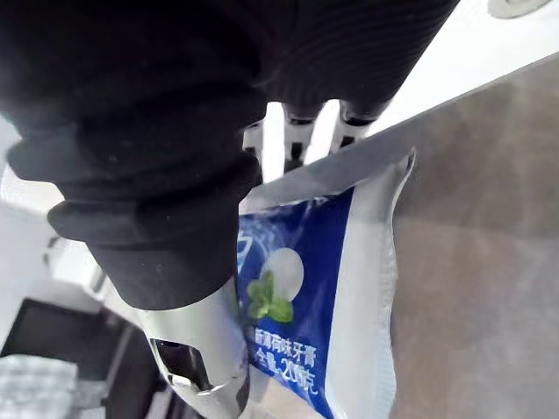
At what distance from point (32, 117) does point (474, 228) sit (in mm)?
97

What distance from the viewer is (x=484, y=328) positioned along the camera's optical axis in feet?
0.203

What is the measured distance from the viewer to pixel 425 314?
0.071m

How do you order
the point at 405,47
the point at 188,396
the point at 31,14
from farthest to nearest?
1. the point at 188,396
2. the point at 405,47
3. the point at 31,14

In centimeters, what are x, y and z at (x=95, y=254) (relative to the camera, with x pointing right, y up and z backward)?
(-4.4, -1.1, -6.2)

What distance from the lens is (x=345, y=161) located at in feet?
0.331

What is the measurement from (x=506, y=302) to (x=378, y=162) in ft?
0.175

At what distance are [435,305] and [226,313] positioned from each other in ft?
0.190

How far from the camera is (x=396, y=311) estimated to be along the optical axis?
7.8 cm

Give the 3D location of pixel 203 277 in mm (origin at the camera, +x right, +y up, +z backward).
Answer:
(-20, -18, -68)

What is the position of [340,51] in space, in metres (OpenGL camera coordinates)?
(0.014, 0.036, -0.063)

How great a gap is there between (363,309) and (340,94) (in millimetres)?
63

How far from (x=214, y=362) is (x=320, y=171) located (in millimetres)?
77

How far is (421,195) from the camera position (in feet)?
0.222

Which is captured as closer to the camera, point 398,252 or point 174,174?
point 174,174

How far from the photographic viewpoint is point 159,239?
5.7 centimetres

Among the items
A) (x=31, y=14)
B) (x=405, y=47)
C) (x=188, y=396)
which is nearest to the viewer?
(x=31, y=14)

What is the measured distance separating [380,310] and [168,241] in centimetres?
5.9

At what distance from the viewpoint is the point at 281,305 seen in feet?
0.278

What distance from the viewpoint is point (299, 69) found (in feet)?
0.227

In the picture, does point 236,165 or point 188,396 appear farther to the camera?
point 188,396

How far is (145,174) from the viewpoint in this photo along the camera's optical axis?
0.049m

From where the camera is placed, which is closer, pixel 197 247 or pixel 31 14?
pixel 31 14
